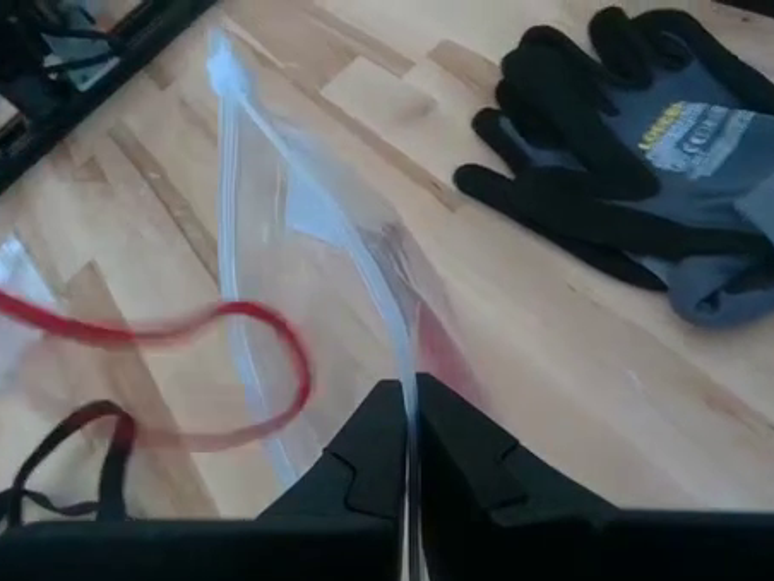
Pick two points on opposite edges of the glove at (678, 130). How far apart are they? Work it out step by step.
Physical size ≈ 12.7 cm
Opposite edges: (600, 268), (725, 50)
Apparent size = √((725 − 600)² + (268 − 50)²) = 251 px
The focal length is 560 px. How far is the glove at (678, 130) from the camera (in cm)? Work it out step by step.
Distance from the camera = focal length × physical size ÷ apparent size = 560 × 12.7 ÷ 251 = 28.3 cm
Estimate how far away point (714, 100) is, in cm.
27.3
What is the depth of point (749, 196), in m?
0.24
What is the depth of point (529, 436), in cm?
25.4
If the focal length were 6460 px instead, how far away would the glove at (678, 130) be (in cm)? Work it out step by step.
Distance from the camera = focal length × physical size ÷ apparent size = 6460 × 12.7 ÷ 251 = 326.9 cm
